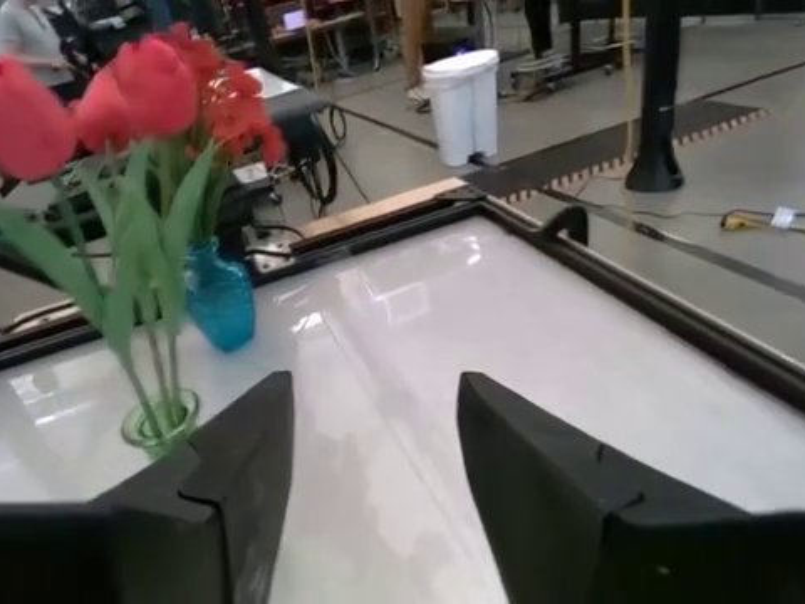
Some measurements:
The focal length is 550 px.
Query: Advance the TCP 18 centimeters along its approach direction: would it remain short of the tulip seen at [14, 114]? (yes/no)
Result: no
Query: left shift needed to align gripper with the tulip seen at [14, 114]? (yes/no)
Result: yes
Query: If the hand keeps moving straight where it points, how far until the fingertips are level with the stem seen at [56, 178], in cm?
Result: 13.0 centimeters more.
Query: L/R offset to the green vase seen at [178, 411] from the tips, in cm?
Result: For the green vase seen at [178, 411]: 10.3 centimeters to the left.
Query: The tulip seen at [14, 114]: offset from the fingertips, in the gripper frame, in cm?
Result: In the end effector's own frame, reaching the tulip seen at [14, 114] takes a move of 12.3 centimeters to the left, 5.3 centimeters up and 11.0 centimeters forward.
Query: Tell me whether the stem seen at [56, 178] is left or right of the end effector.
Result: Should be left.
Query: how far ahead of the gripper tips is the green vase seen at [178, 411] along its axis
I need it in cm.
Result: Approximately 19.7 centimeters.
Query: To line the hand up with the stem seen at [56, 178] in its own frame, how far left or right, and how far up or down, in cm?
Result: To center the stem seen at [56, 178] on the tool axis, the gripper moves 12.2 centimeters to the left and 2.7 centimeters up.
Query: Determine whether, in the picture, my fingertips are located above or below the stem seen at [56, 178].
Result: In the picture, the fingertips are below the stem seen at [56, 178].
